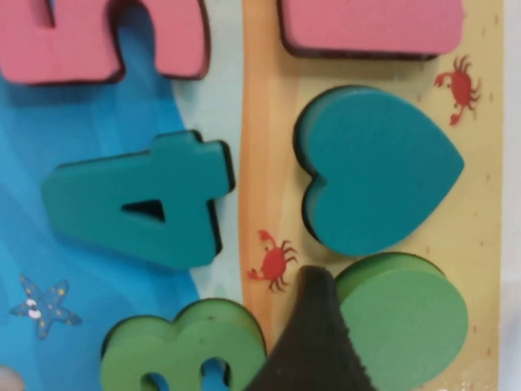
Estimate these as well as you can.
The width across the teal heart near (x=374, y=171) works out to 37 millimetres.
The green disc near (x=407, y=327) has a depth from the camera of 123 millimetres.
